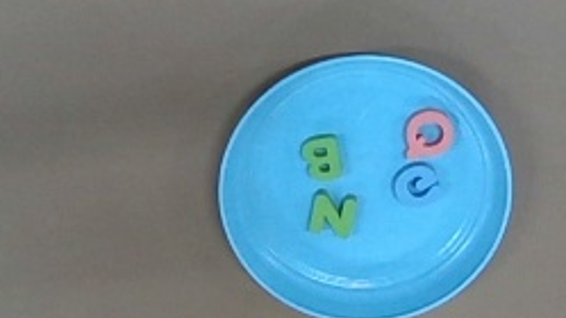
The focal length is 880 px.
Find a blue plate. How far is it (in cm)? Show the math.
Position in the image: (367, 169)
Edge pixels: (268, 287), (465, 89)
Apparent size = sqrt((465 - 268)^2 + (287 - 89)^2) = 279 px
Actual size ≈ 19.8 cm
Depth = focal length * actual size / apparent size = 880 * 19.8 / 279 = 62.5 cm
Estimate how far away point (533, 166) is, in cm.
61.2
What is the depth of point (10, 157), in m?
0.617
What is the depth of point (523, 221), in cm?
62.4
